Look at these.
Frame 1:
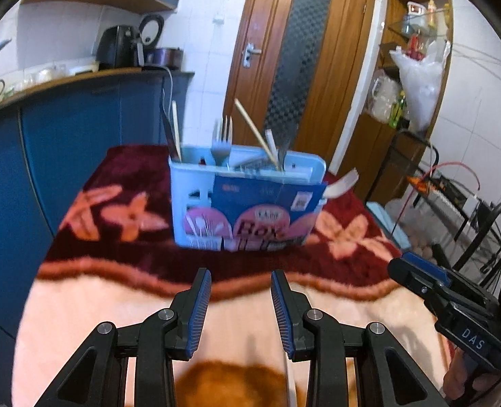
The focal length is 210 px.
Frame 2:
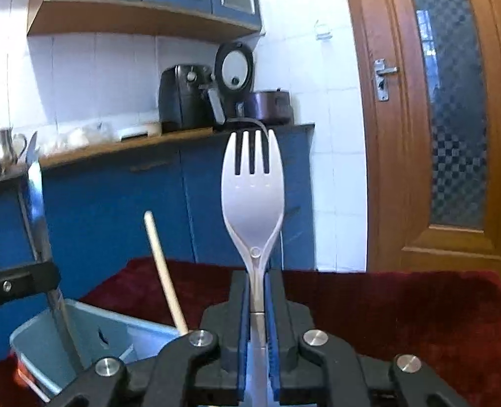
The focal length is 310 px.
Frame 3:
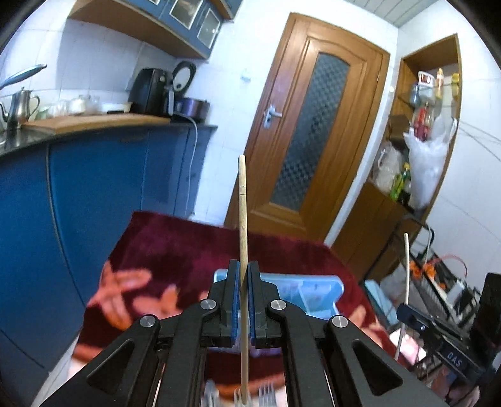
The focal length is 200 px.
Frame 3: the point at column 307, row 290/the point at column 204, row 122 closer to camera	the point at column 307, row 290
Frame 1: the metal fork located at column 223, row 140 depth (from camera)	0.25 meters
